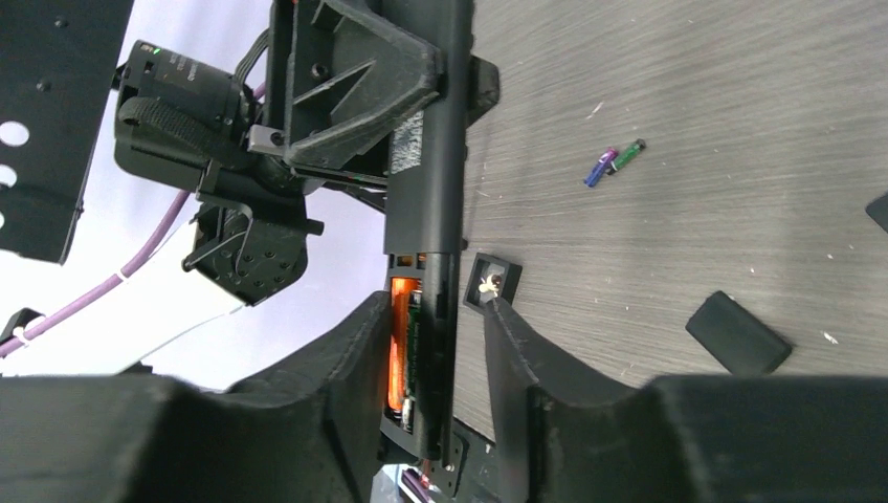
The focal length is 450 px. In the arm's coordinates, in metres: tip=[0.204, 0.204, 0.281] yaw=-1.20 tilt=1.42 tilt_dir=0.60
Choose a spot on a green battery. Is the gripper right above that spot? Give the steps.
Green battery: pixel (639, 146)
Going straight down, the gripper lands at: (437, 304)
Error right in the picture ≈ -0.066 m (as if seen from straight overhead; perspective puts the point's pixel right of the landing spot)
Error up in the picture ≈ 0.212 m
Picture right, in the arm's axes = (cos(yaw), sin(yaw)) = (cos(-1.20), sin(-1.20)) = (0.362, -0.932)
Picture up, in the arm's axes = (-sin(yaw), cos(yaw)) = (0.932, 0.362)
Move = error right * picture right + error up * picture up = -0.066 * (0.362, -0.932) + 0.212 * (0.932, 0.362) = (0.174, 0.138) m
New position = tip + move = (0.204, 0.204) + (0.174, 0.138) = (0.378, 0.342) m
Distance to move = sqrt(0.174^2 + 0.138^2) = 0.222 m
Lined up (within 0.02 m)? 0.222 >= 0.02, so no
